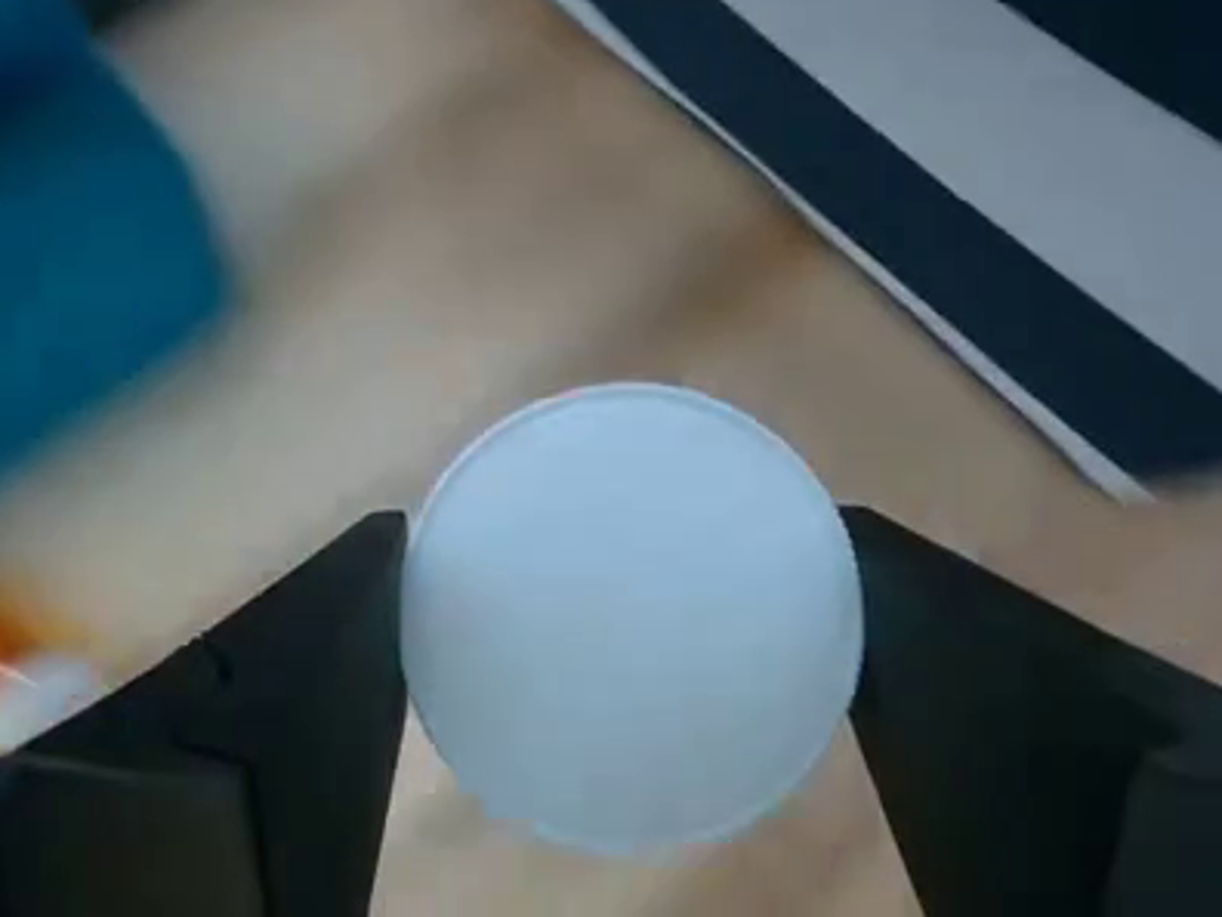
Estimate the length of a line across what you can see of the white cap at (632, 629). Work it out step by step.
Actual size ≈ 4.4 cm
Edge pixels: (591, 391), (669, 844)
Apparent size = sqrt((669 - 591)^2 + (844 - 391)^2) = 460 px
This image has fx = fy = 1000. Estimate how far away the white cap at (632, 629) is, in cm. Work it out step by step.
Distance = focal length * actual size / apparent size = 1000 * 4.4 / 460 = 9.6 cm
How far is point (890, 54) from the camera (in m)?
0.200
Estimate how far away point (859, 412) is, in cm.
30.0
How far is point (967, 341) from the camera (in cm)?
27.8
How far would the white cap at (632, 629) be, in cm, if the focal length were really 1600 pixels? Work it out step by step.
Distance = focal length * actual size / apparent size = 1600 * 4.4 / 460 = 15.3 cm
